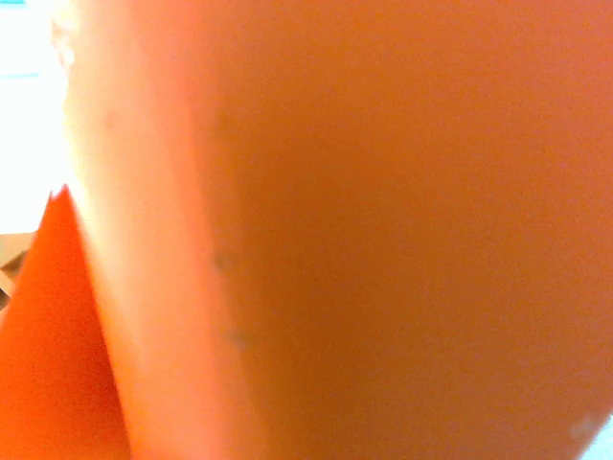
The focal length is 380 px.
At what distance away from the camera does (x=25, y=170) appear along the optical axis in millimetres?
570

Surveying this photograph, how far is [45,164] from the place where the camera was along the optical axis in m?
0.582

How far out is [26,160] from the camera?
1.869 feet
